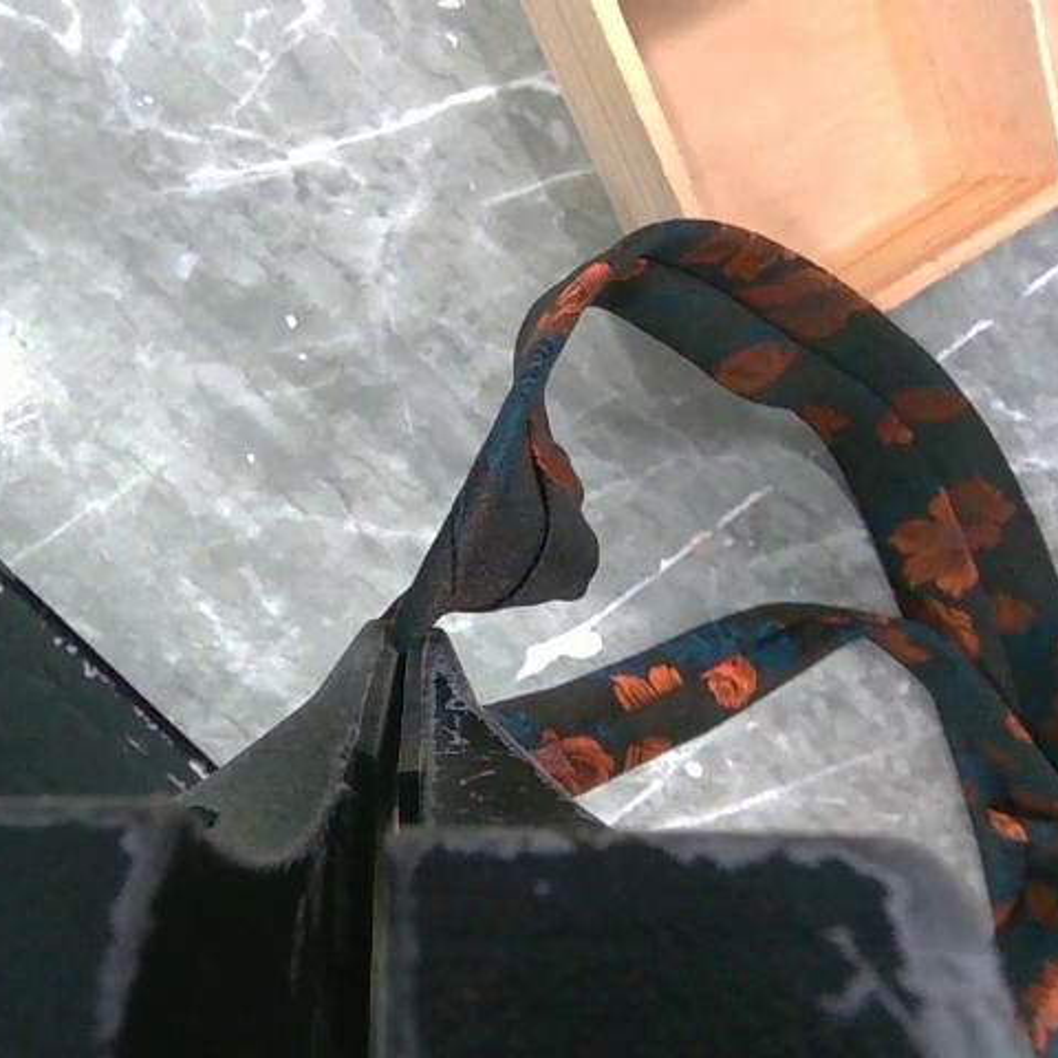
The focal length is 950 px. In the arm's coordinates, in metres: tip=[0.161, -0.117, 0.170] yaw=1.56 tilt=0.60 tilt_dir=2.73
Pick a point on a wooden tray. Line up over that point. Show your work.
Wooden tray: pixel (867, 126)
Spot straight below the gripper: (293, 418)
Offset right in the image ≈ 0.184 m
Offset up in the image ≈ 0.090 m
Image right, in the arm's axes = (cos(yaw), sin(yaw)) = (cos(1.56), sin(1.56)) = (0.011, 1.000)
Image up, in the arm's axes = (-sin(yaw), cos(yaw)) = (-1.000, 0.011)
Move = offset right · image right + offset up · image up = 0.184 · (0.011, 1.000) + 0.090 · (-1.000, 0.011) = (-0.088, 0.185) m
New position = tip + move = (0.161, -0.117) + (-0.088, 0.185) = (0.073, 0.068) m
Length of the move = √((-0.088)² + 0.185²) = 0.205 m
Lined up already (within 0.02 m)? 0.205 ≥ 0.02, so no
